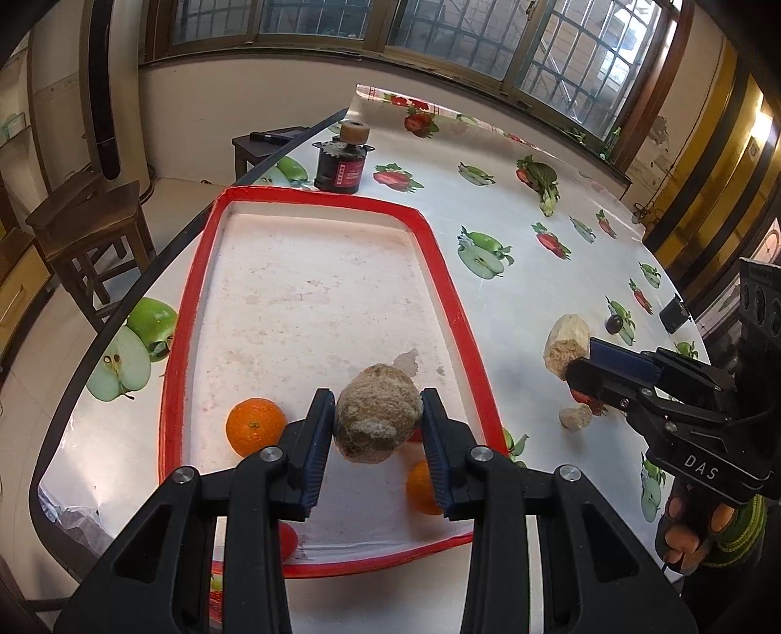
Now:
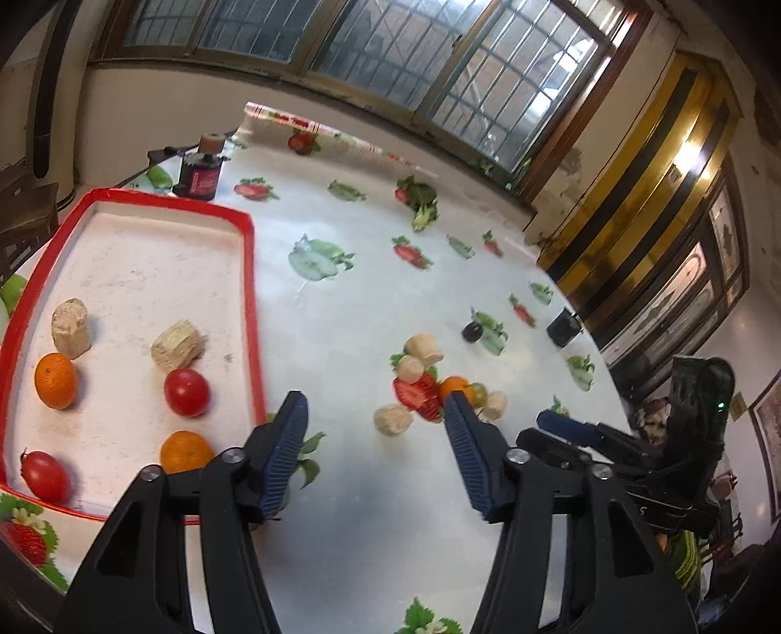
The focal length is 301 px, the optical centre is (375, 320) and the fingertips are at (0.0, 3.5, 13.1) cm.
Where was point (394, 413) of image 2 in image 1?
[579, 410]
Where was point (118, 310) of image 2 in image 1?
[307, 330]
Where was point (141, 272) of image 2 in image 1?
[319, 281]
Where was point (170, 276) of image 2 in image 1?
[354, 284]
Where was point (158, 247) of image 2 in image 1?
[326, 250]
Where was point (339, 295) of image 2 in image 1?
[512, 293]
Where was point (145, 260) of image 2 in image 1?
[317, 267]
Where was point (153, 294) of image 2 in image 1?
[342, 306]
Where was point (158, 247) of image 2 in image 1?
[327, 250]
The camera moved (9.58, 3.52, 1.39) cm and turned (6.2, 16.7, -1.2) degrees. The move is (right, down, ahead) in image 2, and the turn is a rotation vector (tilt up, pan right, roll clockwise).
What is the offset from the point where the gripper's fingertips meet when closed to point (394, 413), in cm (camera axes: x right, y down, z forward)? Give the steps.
In image 1: (579, 410)
Lens distortion: too large to triangulate
Depth by eye ≈ 22.4 cm
Right of the camera ≈ 1.5 cm
Down from the camera ≈ 7.2 cm
From the fingertips = (right, down, depth) − fingertips = (1.5, 7.2, 22.4) − (0.0, 3.5, 13.1) = (1.5, 3.7, 9.3) cm
Would the fingertips close on that exact spot? no
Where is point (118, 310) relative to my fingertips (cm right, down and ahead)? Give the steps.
In image 1: (307, 330)
Lens distortion: too large to triangulate
Depth by eye ≈ 17.5 cm
Right of the camera ≈ -20.6 cm
Down from the camera ≈ -0.7 cm
From the fingertips = (right, down, depth) − fingertips = (-20.6, -0.7, 17.5) − (0.0, 3.5, 13.1) = (-20.6, -4.2, 4.4) cm
Would the fingertips close on that exact spot? no
